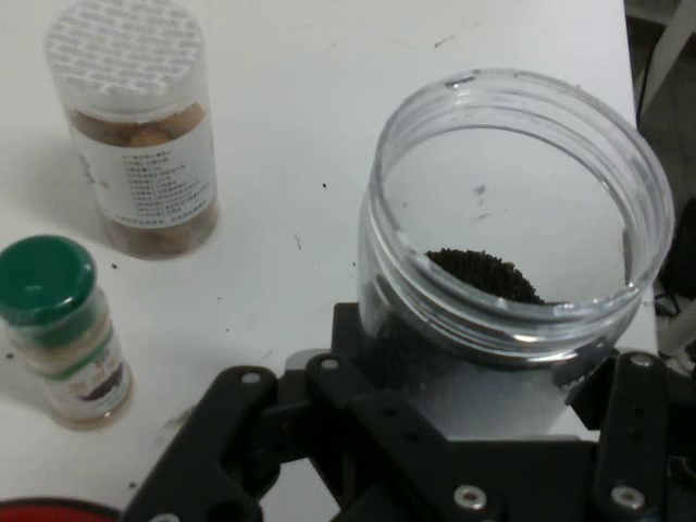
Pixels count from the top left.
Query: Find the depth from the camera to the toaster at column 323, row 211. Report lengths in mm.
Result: not in this picture
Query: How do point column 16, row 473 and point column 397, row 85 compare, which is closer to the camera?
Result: point column 16, row 473
